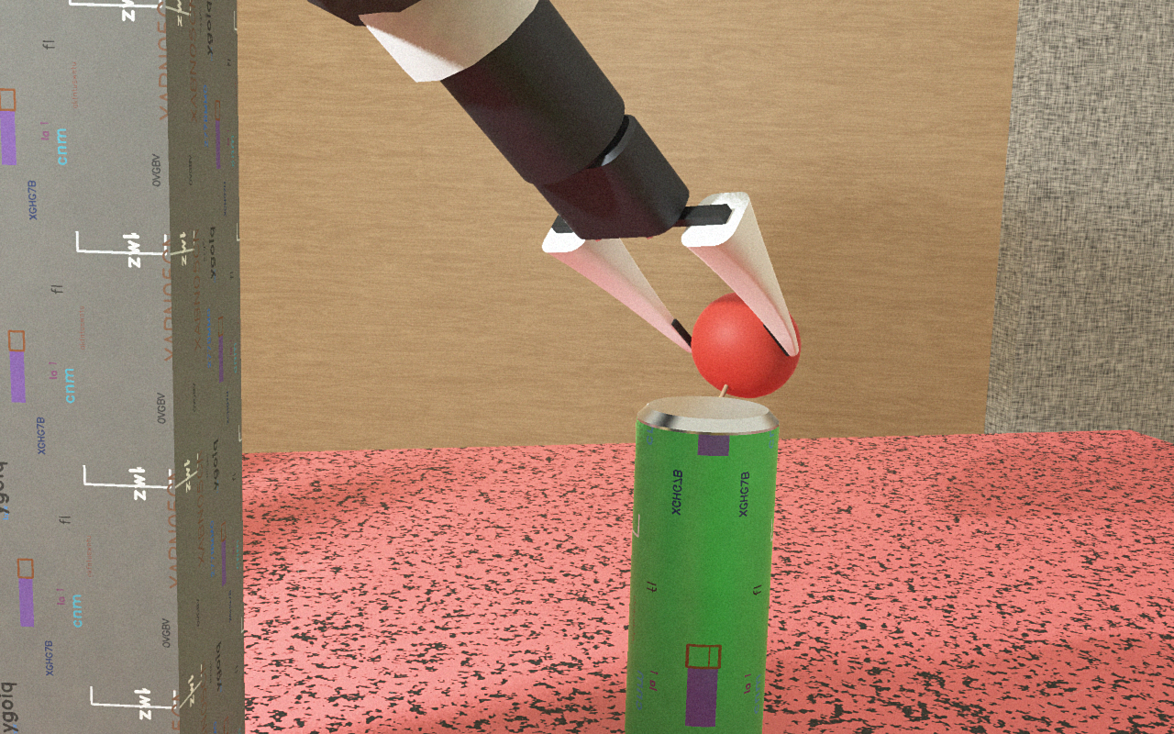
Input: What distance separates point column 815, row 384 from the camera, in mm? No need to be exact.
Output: 2901
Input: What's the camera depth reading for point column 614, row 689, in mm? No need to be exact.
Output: 558
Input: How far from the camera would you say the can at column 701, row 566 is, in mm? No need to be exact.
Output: 469
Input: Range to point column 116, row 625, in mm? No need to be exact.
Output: 314
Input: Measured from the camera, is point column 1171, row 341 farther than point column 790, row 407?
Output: No.
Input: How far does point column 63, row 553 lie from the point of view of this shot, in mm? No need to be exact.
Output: 312
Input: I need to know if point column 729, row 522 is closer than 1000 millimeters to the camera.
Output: Yes.
